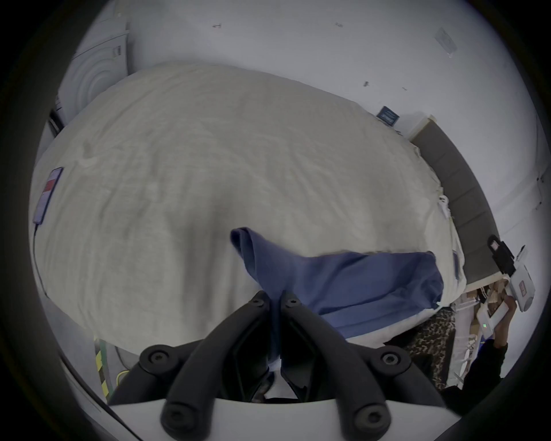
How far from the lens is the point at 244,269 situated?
0.733ft

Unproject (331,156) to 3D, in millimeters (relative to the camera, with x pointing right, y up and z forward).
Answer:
(149, 174, 399)

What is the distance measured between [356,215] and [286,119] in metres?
0.33

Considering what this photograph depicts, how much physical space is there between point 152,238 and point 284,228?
21.0cm

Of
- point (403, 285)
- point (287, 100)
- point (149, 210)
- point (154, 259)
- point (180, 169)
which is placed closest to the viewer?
point (154, 259)

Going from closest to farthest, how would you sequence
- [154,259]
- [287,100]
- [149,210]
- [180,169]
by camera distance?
[154,259] → [149,210] → [180,169] → [287,100]

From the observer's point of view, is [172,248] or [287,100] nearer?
[172,248]

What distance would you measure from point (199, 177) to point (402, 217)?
1.793 ft

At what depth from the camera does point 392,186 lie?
451 mm

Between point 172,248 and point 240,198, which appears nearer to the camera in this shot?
point 172,248

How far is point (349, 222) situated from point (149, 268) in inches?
14.66

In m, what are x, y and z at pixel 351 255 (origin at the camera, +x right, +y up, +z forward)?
(0.131, -0.060, 0.258)

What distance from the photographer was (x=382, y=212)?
1.238 feet

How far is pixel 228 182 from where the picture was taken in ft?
0.90

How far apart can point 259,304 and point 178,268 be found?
6.52 inches

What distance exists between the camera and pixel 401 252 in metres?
0.34

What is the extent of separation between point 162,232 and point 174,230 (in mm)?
20

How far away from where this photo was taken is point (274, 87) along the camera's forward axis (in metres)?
0.54

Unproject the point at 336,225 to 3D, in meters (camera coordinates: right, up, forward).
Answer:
(0.119, -0.008, 0.308)

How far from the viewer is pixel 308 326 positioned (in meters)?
0.07

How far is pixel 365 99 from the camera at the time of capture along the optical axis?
2.595 ft

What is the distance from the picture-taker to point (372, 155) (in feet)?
1.62

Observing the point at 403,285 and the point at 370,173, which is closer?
the point at 403,285
